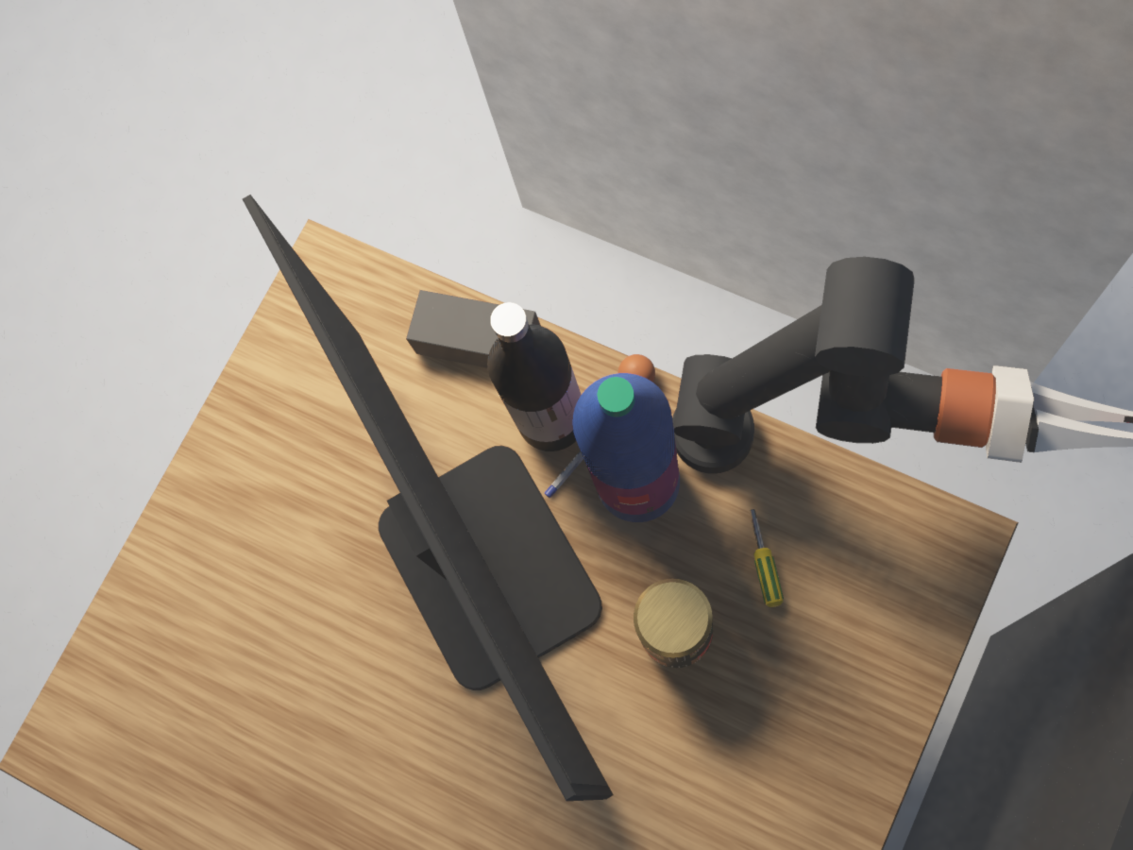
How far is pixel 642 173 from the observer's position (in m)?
1.848

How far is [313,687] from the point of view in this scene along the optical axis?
134.1cm

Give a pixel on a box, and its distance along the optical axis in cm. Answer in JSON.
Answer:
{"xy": [454, 328], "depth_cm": 137.8}

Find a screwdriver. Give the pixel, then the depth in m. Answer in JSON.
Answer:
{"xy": [766, 569], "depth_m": 1.303}

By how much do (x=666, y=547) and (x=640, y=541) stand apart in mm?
27

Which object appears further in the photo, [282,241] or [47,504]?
[47,504]

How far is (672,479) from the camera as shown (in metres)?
1.265

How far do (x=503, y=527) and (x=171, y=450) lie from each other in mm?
999

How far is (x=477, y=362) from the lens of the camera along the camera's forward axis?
140.2 centimetres

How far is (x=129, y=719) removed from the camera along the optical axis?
1.354 metres

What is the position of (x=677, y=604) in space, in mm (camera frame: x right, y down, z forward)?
(104, 169, 1212)

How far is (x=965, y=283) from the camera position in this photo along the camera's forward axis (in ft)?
5.573

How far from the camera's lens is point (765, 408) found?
81.14 inches

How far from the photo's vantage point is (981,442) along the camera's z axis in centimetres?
111.6

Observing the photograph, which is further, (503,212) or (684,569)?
(503,212)

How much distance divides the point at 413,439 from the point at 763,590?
0.382 meters

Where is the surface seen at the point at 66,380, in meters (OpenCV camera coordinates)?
(-0.855, -0.077, 2.213)

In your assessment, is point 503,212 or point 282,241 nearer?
point 282,241

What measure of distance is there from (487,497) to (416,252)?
0.933m
